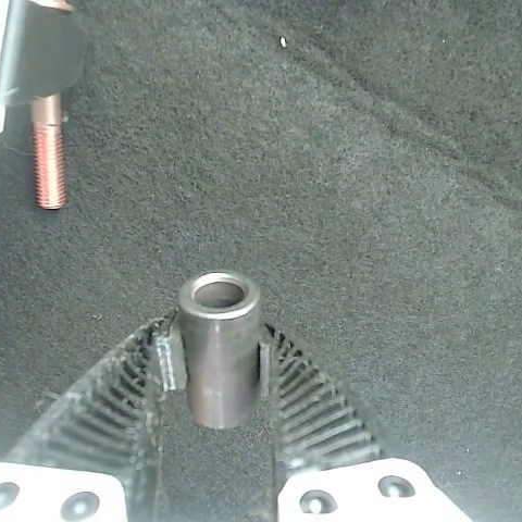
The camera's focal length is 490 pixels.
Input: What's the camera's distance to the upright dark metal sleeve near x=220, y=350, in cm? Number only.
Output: 11.5
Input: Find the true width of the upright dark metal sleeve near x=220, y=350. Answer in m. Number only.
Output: 0.018
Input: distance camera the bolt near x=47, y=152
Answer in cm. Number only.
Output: 17.8
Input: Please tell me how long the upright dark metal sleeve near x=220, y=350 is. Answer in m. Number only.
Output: 0.041
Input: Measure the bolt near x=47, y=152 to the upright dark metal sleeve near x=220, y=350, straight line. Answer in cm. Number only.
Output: 11.0
